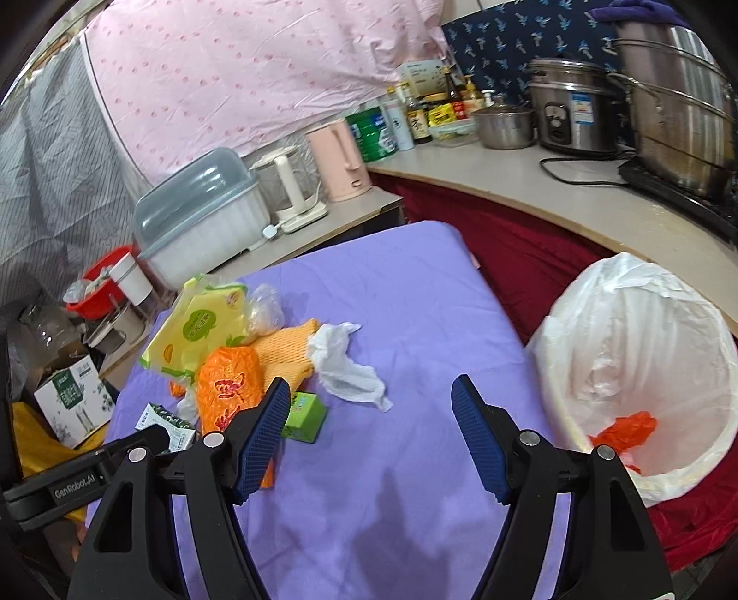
Tell me the distance from the camera to pixel [469, 198]. I need it in meters. Roughly is fine. Leave out the unit.
0.60

Pixel [167, 297] — depth, in meters? Roughly is fine. Leave out the unit.
0.72

quick q: pixel [528, 250] under 0.41m from the cam? Write 1 for yes and 0 for no.
0

Work out how far pixel [528, 250] is from pixel [429, 229]. I need it in meters. Roughly is fine. Leave out the unit.
0.23

Depth estimate for pixel [357, 424], please. I need it in meters. Roughly is fine. Leave out the unit.
0.25

What distance is pixel [595, 387] from the camera at, in meters? Roughly is fine. Leave out the unit.
0.31

